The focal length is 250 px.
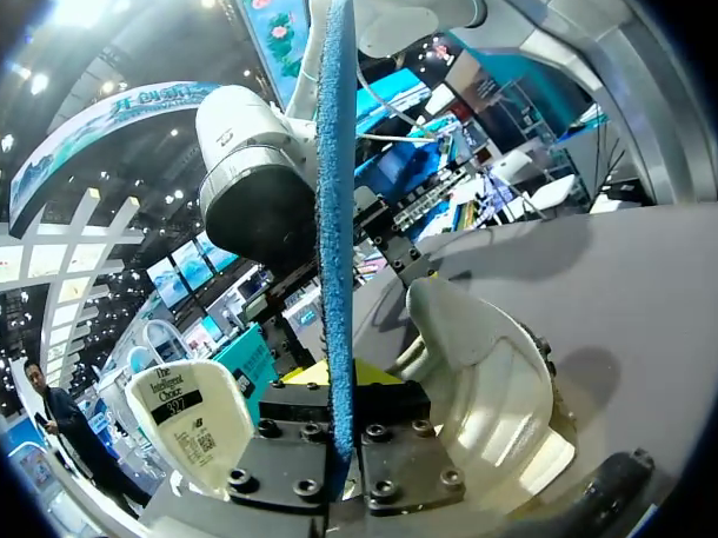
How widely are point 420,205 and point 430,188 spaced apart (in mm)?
244

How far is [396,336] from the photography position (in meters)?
0.375

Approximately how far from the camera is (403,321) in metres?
0.403

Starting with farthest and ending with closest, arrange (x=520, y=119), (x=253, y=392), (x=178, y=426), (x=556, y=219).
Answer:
(x=520, y=119)
(x=253, y=392)
(x=556, y=219)
(x=178, y=426)

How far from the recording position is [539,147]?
1.581 m

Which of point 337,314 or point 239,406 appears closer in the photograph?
point 337,314

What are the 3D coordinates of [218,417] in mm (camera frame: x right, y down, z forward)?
(-77, 82, 104)

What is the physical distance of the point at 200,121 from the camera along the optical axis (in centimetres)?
20.8

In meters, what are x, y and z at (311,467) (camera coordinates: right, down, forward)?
(-0.013, 0.054, 0.050)

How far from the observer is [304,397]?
7.7 centimetres

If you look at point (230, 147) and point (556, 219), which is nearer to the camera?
point (230, 147)

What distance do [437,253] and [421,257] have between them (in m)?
0.487

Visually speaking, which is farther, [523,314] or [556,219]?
[556,219]

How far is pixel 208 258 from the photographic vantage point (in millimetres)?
5698

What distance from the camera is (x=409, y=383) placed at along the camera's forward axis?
0.281 feet

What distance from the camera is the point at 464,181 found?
2484 millimetres

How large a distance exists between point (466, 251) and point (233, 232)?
0.447 meters

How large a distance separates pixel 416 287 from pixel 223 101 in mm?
281

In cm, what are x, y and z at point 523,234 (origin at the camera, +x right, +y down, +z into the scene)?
(26.6, -5.5, 33.7)

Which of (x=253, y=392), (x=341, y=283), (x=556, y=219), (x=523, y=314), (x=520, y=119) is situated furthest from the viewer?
(x=520, y=119)

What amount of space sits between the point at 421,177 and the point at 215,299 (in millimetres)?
5485

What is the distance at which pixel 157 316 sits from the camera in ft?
16.017
